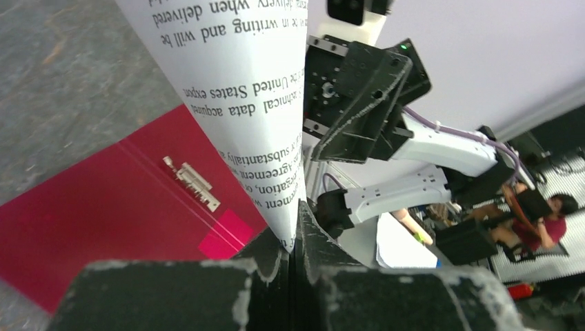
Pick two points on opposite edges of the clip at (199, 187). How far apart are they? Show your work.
True span ≈ 13.5 cm
Edges: (167, 155), (218, 205)
Apparent span = √((218 - 167)² + (205 - 155)²) = 71 px
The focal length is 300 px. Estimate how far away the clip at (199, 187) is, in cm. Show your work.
Depth = focal length · true span / apparent span = 300 · 13.5 / 71 = 57.0 cm
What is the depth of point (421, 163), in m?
0.89
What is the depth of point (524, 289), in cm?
321.7
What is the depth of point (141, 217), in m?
0.48
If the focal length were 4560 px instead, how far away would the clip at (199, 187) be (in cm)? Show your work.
Depth = focal length · true span / apparent span = 4560 · 13.5 / 71 = 867.0 cm
